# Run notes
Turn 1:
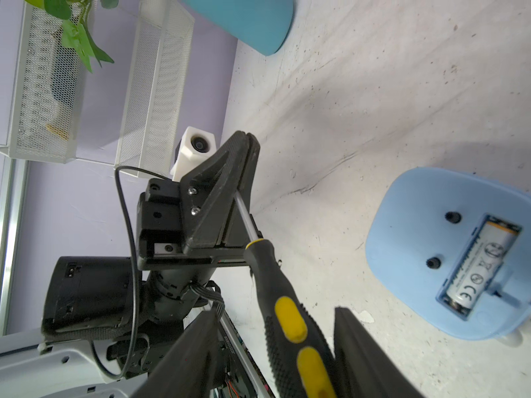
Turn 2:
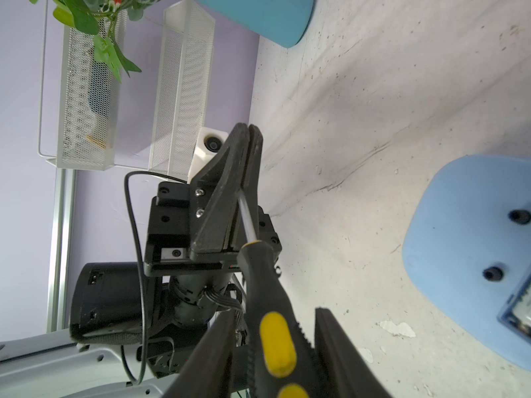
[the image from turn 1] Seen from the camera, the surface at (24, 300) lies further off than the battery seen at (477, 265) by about 39 cm.
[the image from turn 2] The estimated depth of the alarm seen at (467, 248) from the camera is 12 cm.
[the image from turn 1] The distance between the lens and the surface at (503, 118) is 15 cm.
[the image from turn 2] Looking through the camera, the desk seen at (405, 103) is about 20 cm away.
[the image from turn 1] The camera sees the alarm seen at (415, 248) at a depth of 15 cm.
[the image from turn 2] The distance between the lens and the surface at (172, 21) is 48 cm.
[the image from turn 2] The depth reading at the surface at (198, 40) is 44 cm.
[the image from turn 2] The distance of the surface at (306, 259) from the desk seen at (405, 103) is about 22 cm.
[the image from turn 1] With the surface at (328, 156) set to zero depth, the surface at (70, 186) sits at 23 cm.
